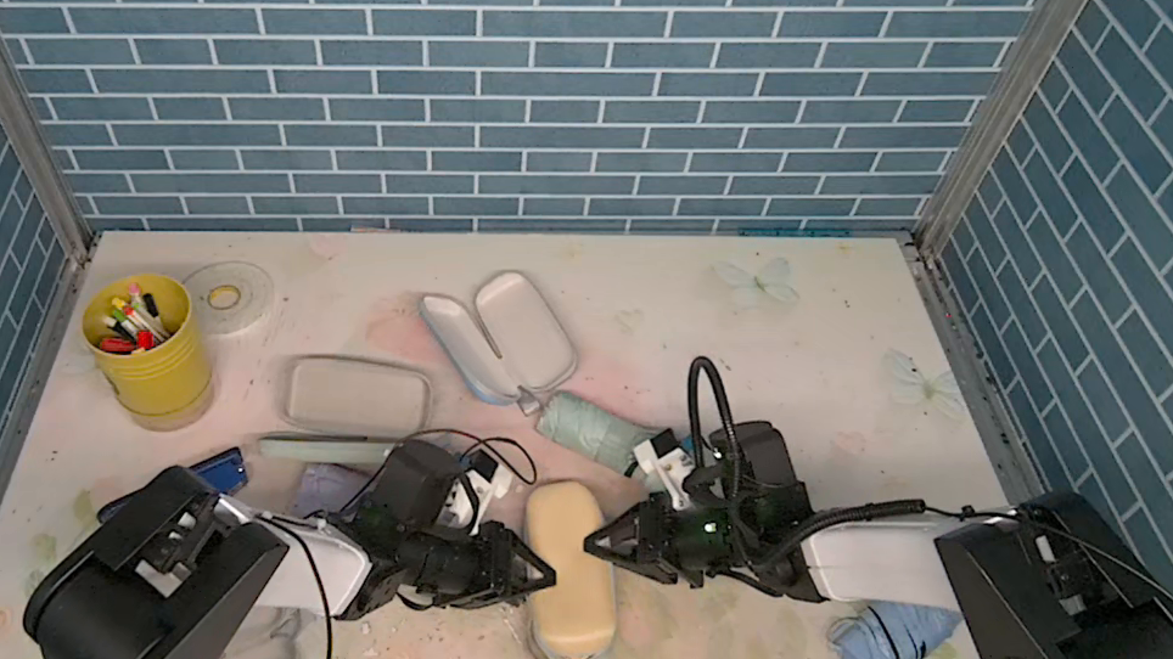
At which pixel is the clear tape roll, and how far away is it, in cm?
(228, 298), 116.5 cm
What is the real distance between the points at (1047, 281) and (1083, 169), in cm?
13.6
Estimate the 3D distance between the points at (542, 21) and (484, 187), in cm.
25.9
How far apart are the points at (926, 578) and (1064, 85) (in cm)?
72.0
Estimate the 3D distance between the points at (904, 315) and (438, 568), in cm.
73.7
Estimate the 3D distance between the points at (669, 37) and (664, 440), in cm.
46.8
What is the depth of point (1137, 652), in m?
0.477
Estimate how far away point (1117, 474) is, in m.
0.921
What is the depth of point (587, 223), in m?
1.262
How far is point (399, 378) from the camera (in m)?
1.048
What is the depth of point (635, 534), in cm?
86.4
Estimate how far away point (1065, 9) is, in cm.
98.9
